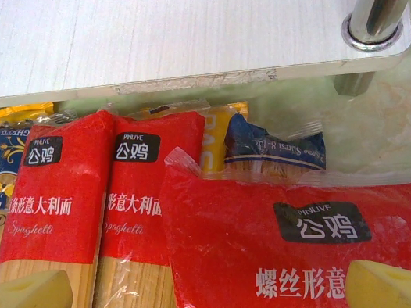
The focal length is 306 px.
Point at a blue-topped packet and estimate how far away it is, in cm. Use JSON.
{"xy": [273, 145], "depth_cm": 20.1}
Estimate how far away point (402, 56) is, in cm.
17.4
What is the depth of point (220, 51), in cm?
20.0
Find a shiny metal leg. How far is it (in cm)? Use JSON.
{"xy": [380, 4], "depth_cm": 14.9}
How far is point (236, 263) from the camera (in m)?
0.145
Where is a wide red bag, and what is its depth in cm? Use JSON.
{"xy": [300, 270], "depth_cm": 14.2}
